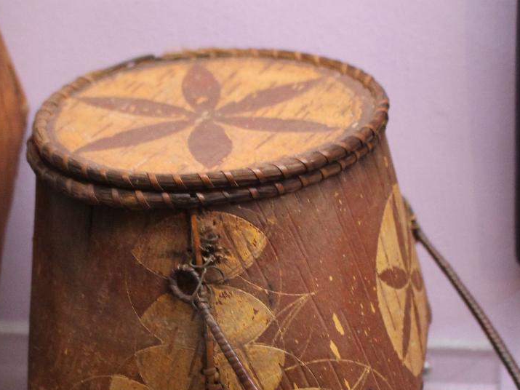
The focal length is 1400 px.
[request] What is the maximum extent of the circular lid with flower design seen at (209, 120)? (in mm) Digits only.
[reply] 180
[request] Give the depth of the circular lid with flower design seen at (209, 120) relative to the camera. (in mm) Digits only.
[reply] 713
